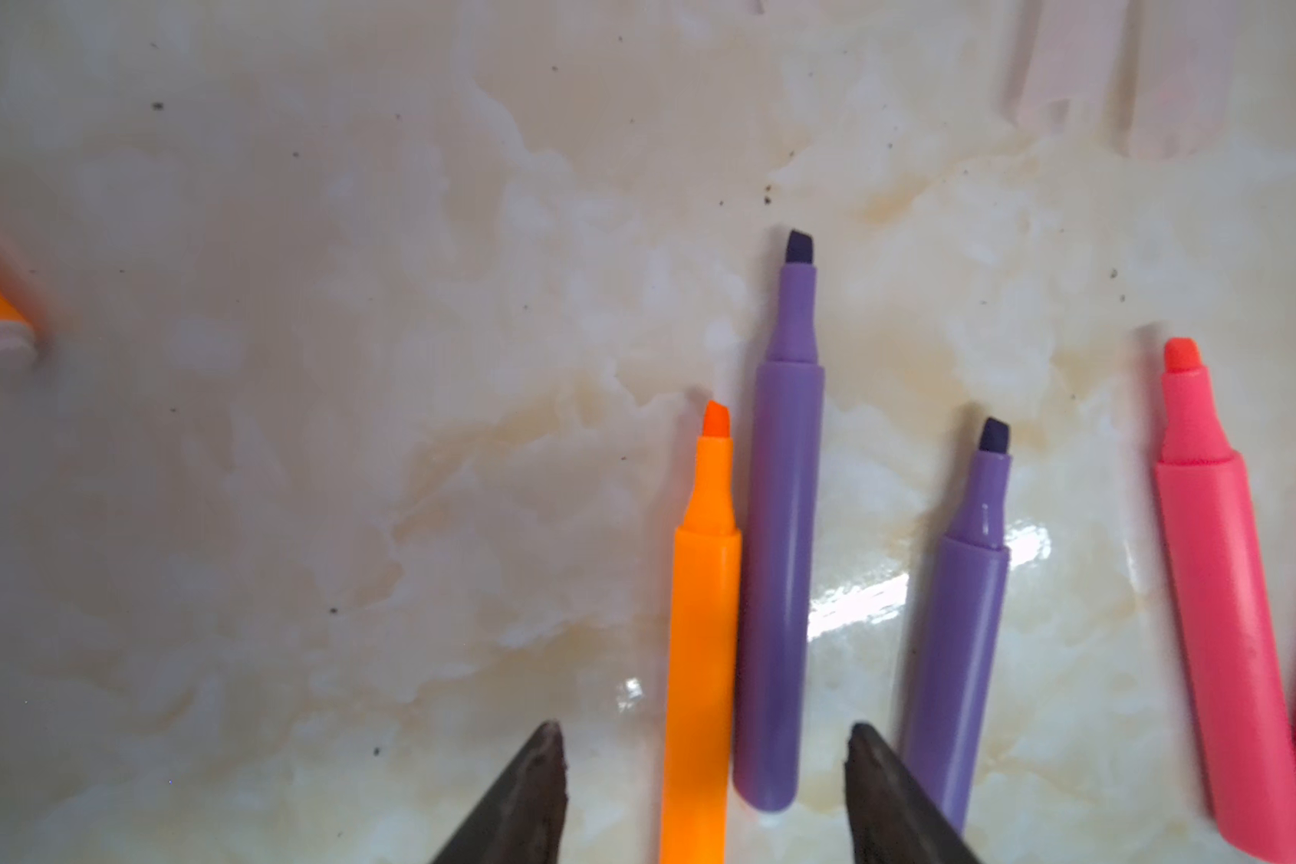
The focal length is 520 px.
Camera-to-purple pen at column 790, row 375 range?
0.11 meters
How far does the orange pen at column 708, row 538 lie from the point of view of this shot?
0.11 meters
Find the distance between the orange pen at column 708, row 538 and the purple pen at column 790, row 375.
0.04 meters
